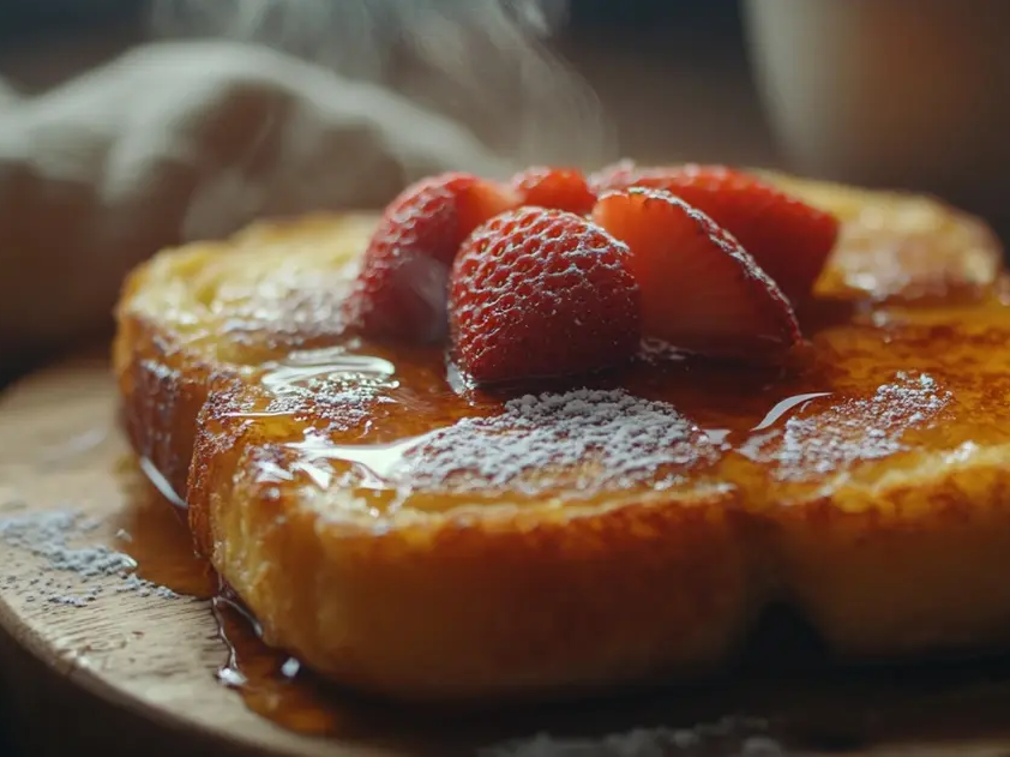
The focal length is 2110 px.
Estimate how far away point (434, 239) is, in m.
0.290
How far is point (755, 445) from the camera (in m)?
0.259
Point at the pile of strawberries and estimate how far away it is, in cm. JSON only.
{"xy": [591, 265], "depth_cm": 26.8}
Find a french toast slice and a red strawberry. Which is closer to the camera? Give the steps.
French toast slice: pixel (638, 469), depth ≈ 25.3 cm
Red strawberry: pixel (745, 216), depth ≈ 29.8 cm
Compare the depths: 25.3 < 29.8
Answer: french toast slice
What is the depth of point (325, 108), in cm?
38.3
